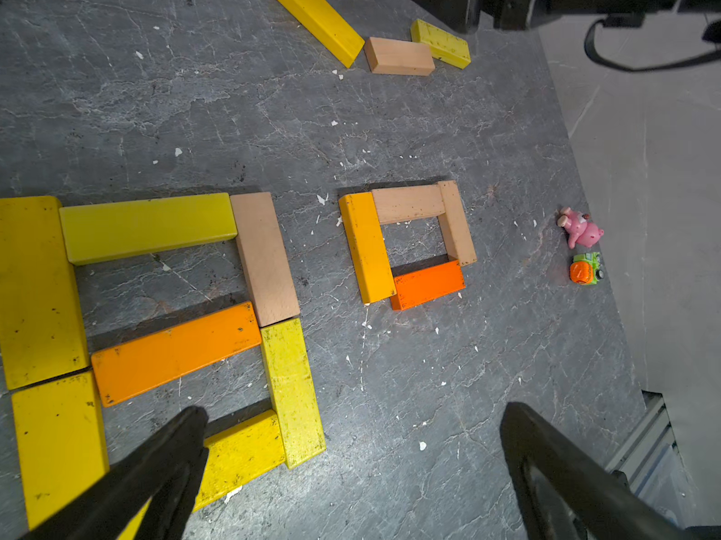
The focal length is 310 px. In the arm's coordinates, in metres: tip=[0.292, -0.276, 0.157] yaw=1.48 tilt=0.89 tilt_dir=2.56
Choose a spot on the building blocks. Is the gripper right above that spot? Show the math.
Building blocks: at (175, 354)
Going straight down, the gripper lands at: (253, 385)
Offset right in the picture ≈ -0.050 m
Offset up in the picture ≈ 0.021 m
Picture right, in the arm's axes = (cos(yaw), sin(yaw)) = (cos(1.48), sin(1.48)) = (0.091, 0.996)
Picture up, in the arm's axes = (-sin(yaw), cos(yaw)) = (-0.996, 0.091)
Move = offset right × picture right + offset up × picture up = -0.050 × (0.091, 0.996) + 0.021 × (-0.996, 0.091) = (-0.025, -0.048) m
Target = tip + move = (0.292, -0.276) + (-0.025, -0.048) = (0.267, -0.324) m
Distance to move = √((-0.025)² + (-0.048)²) = 0.054 m
Lined up (within 0.02 m)? 0.054 ≥ 0.02, so no
